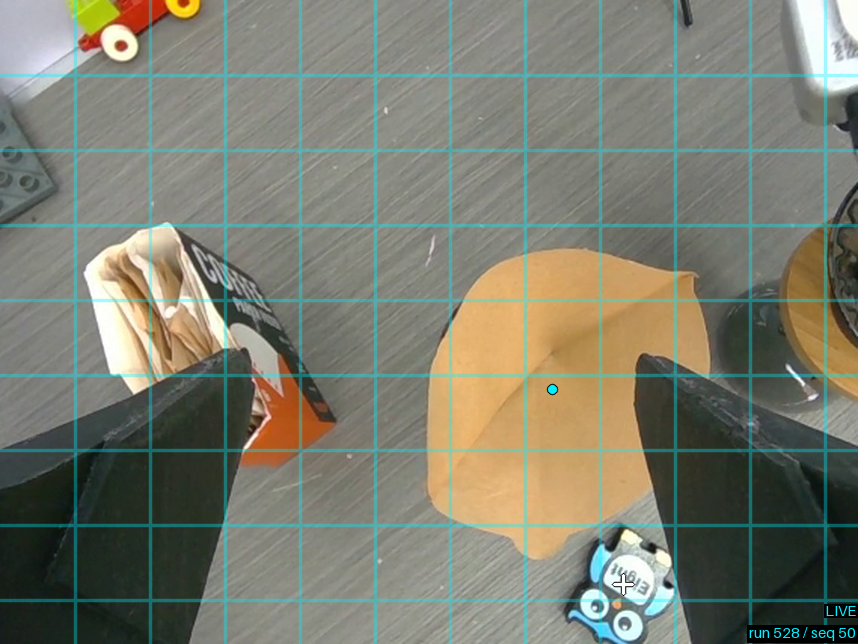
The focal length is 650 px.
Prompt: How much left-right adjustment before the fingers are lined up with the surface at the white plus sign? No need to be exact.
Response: 4 inches to the right.

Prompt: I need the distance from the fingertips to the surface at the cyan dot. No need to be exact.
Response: Distance is 6 inches.

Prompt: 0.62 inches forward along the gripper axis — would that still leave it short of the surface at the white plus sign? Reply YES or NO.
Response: YES

